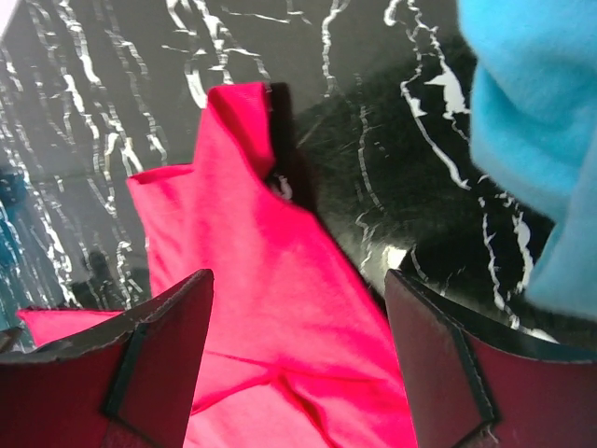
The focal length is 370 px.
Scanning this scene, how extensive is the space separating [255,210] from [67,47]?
204 millimetres

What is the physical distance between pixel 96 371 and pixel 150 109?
0.192 m

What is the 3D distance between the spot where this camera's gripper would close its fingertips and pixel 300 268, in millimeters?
33

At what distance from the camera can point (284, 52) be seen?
155 mm

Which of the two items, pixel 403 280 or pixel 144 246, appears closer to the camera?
pixel 403 280

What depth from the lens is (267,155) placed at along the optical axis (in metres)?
0.165

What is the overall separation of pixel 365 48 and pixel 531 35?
0.244ft

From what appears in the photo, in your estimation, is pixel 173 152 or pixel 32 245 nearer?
pixel 173 152

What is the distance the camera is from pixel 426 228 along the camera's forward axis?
0.141 metres

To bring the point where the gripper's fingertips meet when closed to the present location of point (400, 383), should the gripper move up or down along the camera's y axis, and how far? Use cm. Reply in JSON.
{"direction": "down", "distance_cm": 5.1}

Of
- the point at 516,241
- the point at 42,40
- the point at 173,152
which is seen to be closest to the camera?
the point at 516,241

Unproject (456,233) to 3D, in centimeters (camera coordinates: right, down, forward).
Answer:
(5.7, 0.2, 13.5)

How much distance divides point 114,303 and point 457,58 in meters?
0.344

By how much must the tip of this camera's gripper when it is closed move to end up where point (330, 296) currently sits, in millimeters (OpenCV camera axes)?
(16, 14, 28)

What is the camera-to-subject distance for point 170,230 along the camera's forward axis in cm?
23.6

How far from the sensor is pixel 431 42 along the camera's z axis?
4.75 inches

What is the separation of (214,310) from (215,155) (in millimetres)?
105

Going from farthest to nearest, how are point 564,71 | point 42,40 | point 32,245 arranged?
point 32,245
point 42,40
point 564,71

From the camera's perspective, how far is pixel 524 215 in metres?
0.120

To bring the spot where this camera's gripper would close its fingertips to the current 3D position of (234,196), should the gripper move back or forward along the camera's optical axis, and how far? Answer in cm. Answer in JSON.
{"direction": "forward", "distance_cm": 2.7}

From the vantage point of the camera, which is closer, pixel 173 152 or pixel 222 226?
pixel 222 226

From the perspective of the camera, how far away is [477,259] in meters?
0.133

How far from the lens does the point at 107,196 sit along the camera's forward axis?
286mm

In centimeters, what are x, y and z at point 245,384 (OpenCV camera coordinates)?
(-3.7, 10.2, 23.7)

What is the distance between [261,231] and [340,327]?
6.0 centimetres

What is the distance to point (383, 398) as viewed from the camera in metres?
0.174

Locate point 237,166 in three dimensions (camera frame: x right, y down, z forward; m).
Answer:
(-0.029, -0.028, 0.166)
